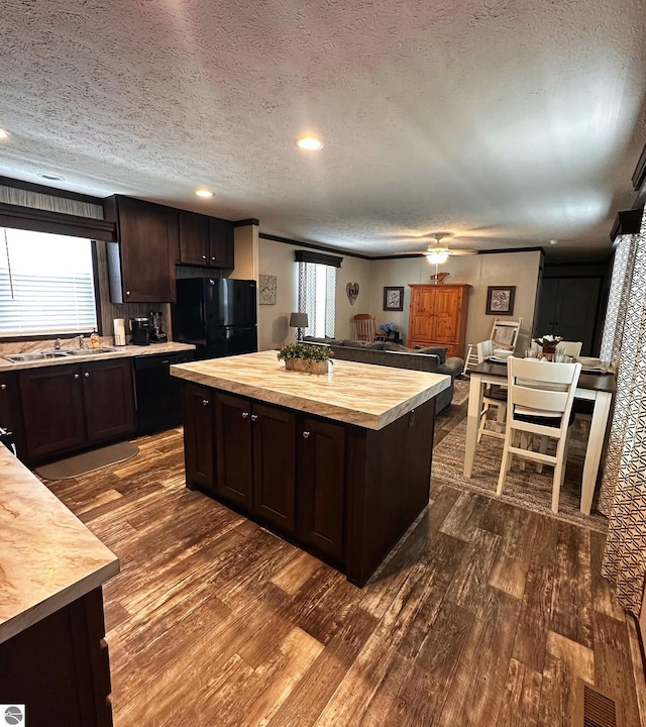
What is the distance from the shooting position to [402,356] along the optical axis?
4.31 m

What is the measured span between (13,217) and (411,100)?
338 centimetres

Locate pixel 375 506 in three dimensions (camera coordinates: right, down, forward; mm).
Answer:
(276, 744, 1915)

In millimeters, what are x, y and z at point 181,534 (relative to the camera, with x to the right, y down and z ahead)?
(-886, 1069, 2297)

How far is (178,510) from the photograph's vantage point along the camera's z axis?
2.55 m

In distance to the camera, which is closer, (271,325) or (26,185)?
(26,185)

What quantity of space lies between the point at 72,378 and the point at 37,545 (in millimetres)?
2998

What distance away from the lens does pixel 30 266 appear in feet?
11.4

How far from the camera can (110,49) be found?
1.50 m

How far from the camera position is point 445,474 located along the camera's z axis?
10.5ft

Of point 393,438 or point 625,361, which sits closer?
point 393,438

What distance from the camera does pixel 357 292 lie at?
27.1 ft

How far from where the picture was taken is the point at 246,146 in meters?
2.45

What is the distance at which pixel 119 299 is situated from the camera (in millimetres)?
3855

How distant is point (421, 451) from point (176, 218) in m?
3.68

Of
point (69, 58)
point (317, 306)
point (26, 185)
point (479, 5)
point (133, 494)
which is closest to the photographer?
point (479, 5)

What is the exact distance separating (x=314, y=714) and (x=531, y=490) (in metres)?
2.35

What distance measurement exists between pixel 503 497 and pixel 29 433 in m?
3.86

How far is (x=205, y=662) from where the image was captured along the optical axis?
150 cm

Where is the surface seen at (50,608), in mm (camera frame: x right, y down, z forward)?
(-501, 450, 676)

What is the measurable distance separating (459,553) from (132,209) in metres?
4.18

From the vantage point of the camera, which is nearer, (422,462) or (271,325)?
(422,462)

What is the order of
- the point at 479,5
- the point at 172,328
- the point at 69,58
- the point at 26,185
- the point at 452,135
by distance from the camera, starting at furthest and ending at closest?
the point at 172,328, the point at 26,185, the point at 452,135, the point at 69,58, the point at 479,5
